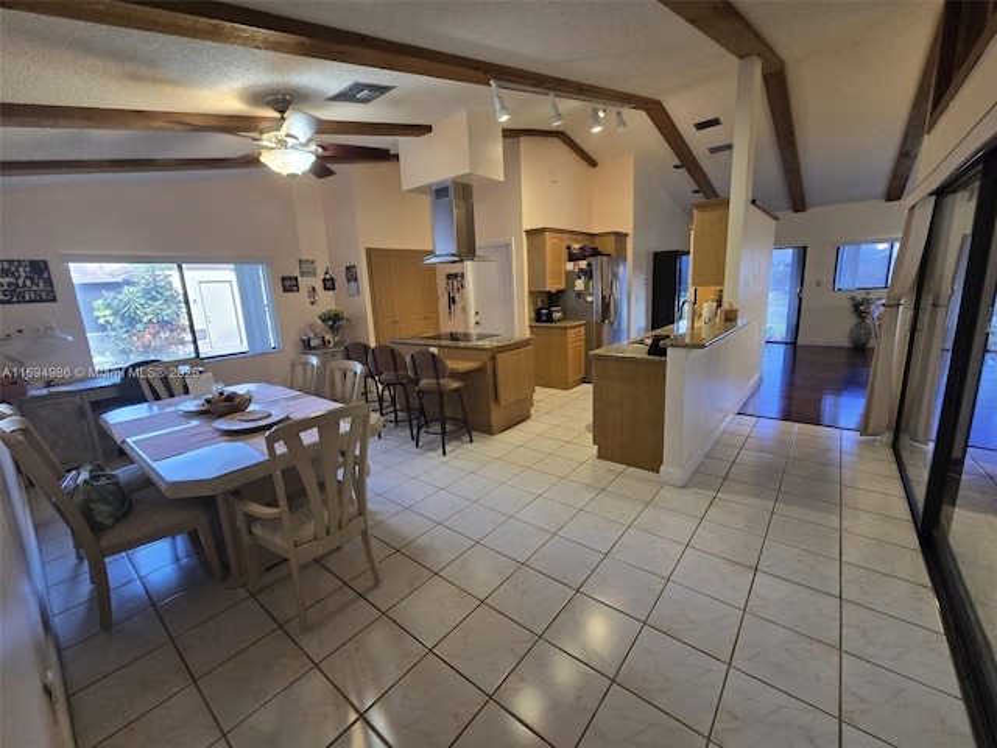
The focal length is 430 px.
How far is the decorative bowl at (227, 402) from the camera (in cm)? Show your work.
Edges: (204, 408), (252, 395)
True span: about 30.3 cm
Span in pixels = sqrt((252 - 204)^2 + (408 - 395)^2) = 50 px
Distance from the camera = focal length * true span / span in pixels = 430 * 30.3 / 50 = 260.6 cm
